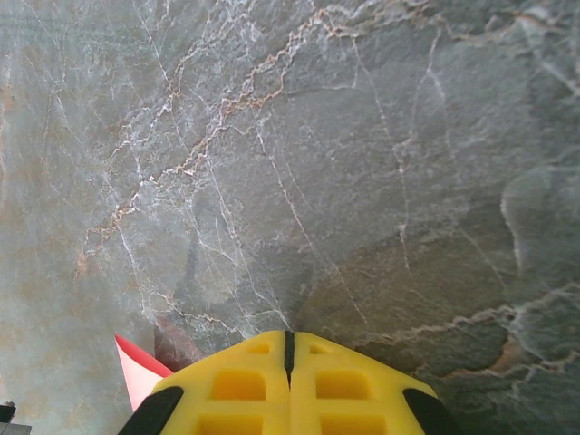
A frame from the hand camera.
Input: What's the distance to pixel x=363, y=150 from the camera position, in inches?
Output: approx. 2.6 in
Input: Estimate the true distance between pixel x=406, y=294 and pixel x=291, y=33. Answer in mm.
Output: approx. 57 mm
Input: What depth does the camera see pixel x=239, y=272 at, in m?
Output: approx. 0.101 m
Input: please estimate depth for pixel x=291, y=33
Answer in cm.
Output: approx. 7.1 cm
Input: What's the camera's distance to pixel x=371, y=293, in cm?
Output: approx. 7.4 cm
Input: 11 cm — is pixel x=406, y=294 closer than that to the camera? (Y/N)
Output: Y
